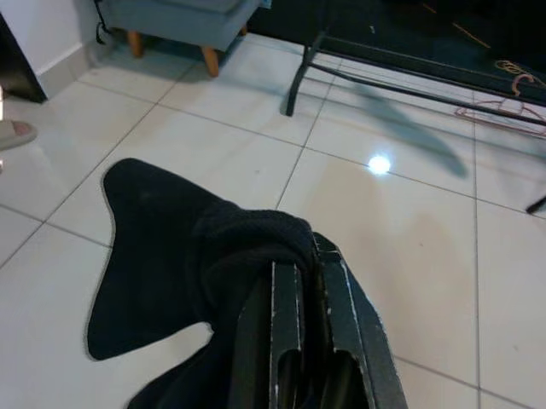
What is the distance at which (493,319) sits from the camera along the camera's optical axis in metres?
0.85

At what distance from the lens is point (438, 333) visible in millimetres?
819

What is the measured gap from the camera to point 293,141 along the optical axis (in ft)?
3.79

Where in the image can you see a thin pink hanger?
[514,86]

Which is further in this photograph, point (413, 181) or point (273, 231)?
point (413, 181)

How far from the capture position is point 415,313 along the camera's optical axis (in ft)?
2.75

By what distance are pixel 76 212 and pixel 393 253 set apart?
0.85 m

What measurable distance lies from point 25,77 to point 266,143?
780mm

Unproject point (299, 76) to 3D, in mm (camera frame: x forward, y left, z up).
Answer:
(1178, -81, 432)

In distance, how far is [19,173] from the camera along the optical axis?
978mm

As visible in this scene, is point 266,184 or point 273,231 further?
point 266,184

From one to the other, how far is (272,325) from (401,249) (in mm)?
937

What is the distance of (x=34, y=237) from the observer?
873 mm

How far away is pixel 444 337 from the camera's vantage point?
2.670 ft

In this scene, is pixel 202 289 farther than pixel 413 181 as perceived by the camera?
No

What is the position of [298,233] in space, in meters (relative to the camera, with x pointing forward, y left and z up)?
(0.088, -0.006, -0.007)

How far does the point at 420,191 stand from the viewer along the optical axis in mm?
1068

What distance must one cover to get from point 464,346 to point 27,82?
1.45 meters
